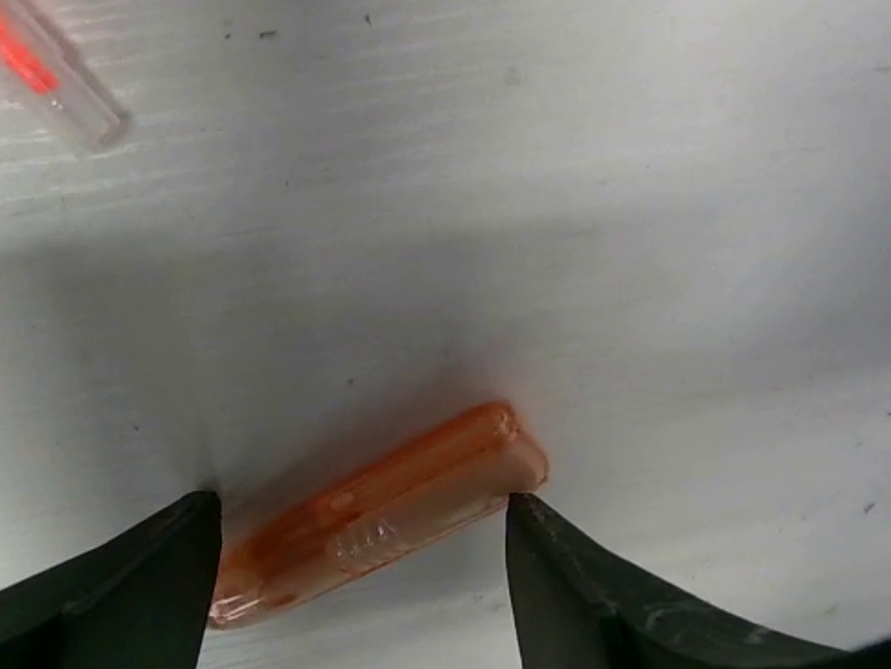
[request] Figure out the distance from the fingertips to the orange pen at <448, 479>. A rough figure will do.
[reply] about 0.02 m
